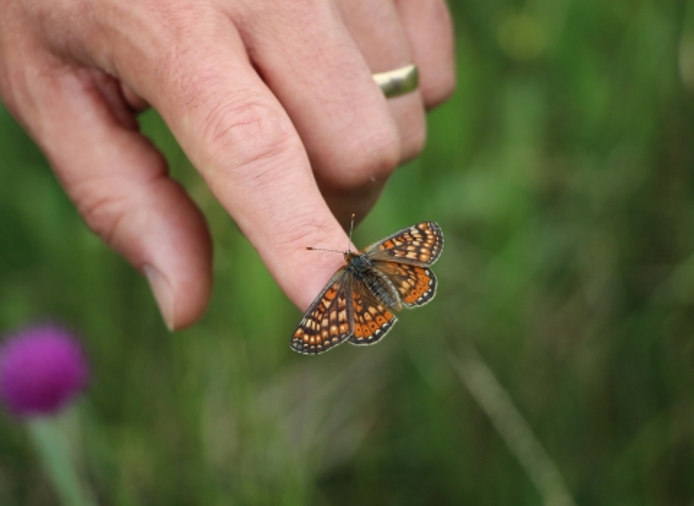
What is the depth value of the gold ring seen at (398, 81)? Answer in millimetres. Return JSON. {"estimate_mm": 288}
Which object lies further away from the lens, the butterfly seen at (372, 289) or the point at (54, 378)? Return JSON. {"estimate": "point at (54, 378)"}
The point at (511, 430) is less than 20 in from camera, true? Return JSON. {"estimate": true}
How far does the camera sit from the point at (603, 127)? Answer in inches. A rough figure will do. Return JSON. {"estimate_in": 14}
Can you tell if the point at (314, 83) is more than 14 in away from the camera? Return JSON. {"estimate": false}
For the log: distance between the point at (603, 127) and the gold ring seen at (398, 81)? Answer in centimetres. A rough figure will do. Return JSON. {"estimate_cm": 11}
